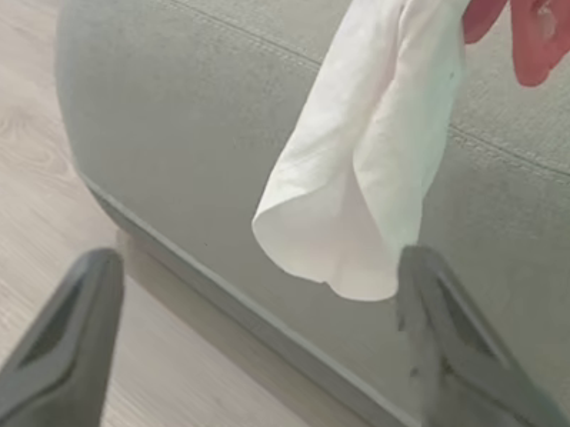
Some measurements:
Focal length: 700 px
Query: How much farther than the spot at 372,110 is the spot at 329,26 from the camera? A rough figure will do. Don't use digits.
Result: twenty-four centimetres
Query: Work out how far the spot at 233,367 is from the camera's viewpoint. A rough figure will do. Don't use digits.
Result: sixty-seven centimetres
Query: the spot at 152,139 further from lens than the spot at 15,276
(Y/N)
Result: N
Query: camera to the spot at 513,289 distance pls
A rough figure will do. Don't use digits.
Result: thirty-nine centimetres
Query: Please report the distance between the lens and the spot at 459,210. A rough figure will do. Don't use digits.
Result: thirty-nine centimetres
